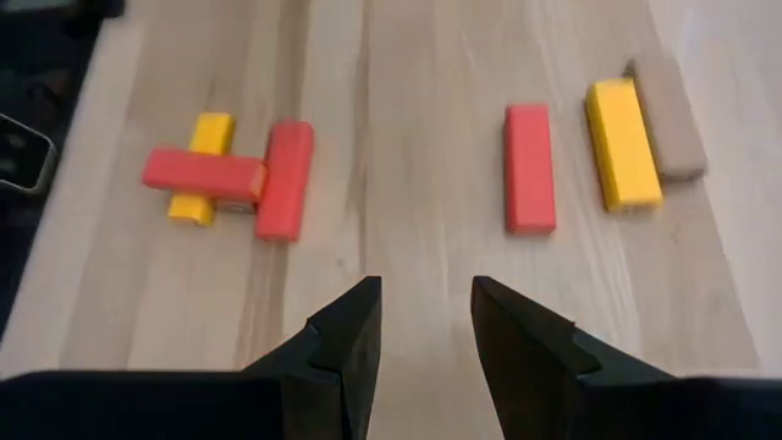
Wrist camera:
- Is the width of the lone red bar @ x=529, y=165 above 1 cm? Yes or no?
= yes
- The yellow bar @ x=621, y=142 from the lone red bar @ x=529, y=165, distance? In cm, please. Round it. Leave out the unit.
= 5
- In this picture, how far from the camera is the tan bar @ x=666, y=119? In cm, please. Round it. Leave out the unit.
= 21
